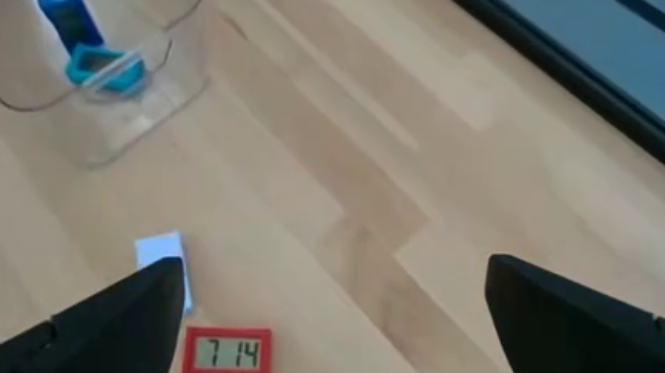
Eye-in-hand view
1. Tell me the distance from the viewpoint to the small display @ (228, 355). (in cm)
I'd say 35.1 cm.
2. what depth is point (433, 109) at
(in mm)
Looks like 465 mm.
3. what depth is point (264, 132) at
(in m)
0.442 m, roughly.
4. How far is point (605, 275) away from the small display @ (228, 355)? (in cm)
Best guess: 30.0 cm.
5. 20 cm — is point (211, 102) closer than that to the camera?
no
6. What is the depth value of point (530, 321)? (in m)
Approximately 0.093 m.
